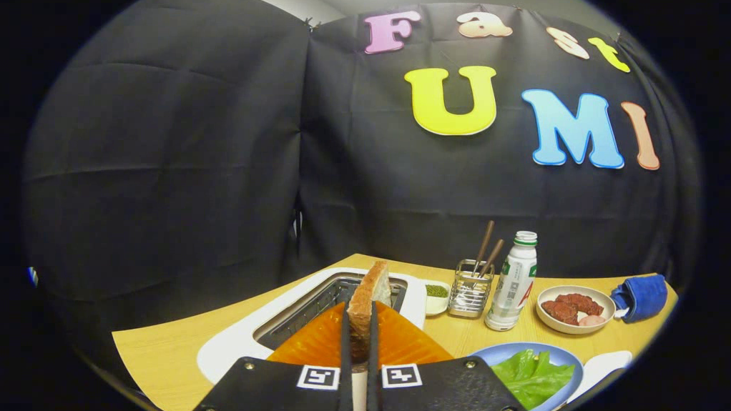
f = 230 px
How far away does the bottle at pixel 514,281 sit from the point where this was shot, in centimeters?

28.5 cm

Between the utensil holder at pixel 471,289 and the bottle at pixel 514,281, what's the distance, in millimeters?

100 mm

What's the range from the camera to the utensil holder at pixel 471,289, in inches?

14.5 in

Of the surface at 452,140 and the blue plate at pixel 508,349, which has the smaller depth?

the blue plate at pixel 508,349

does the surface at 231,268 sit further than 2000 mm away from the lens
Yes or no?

no

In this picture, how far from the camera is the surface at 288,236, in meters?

0.869 m

